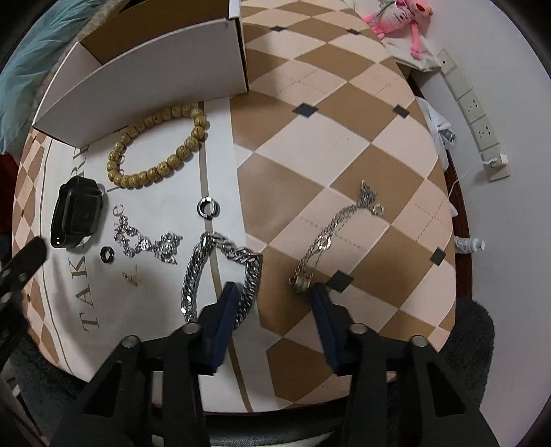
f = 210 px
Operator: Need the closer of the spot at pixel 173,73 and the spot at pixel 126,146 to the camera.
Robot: Looking at the spot at pixel 173,73 and the spot at pixel 126,146, the camera sits closer to the spot at pixel 173,73.
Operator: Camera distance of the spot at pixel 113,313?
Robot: In this image, the depth of the spot at pixel 113,313 is roughly 0.125m.
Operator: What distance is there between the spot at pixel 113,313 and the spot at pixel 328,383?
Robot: Straight-line distance, the spot at pixel 113,313 to the spot at pixel 328,383: 0.174m.
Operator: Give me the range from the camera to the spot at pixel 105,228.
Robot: The camera's distance to the spot at pixel 105,228 comes out to 0.129m.
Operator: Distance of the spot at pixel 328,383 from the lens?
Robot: From the viewpoint of this photo, the spot at pixel 328,383 is 0.123m away.
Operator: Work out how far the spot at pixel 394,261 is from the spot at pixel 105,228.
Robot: Taking depth into account, the spot at pixel 394,261 and the spot at pixel 105,228 are 0.217m apart.
